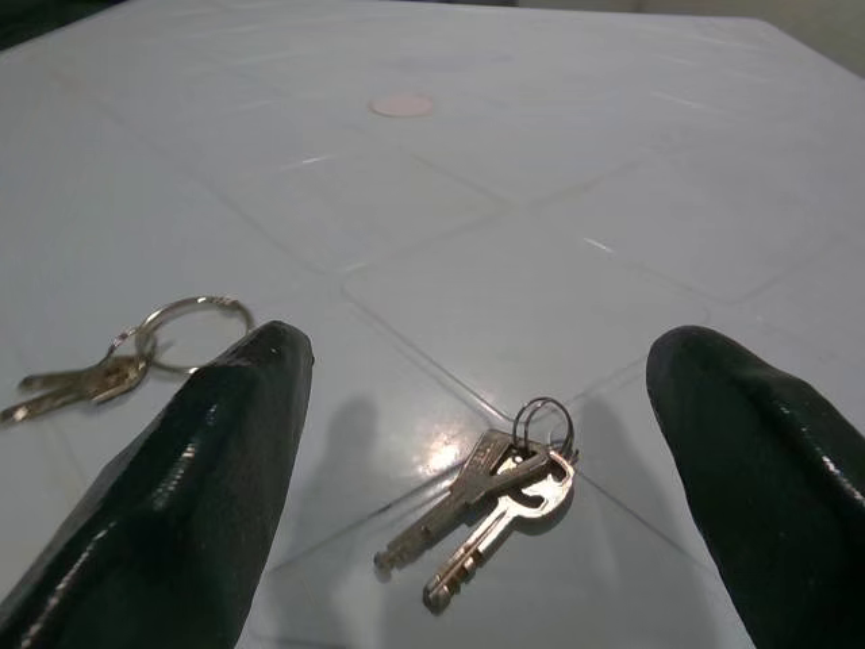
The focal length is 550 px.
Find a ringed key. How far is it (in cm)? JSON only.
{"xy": [550, 490], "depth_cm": 15.1}
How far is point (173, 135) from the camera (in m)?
0.347
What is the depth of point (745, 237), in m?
0.259
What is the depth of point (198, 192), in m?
0.288
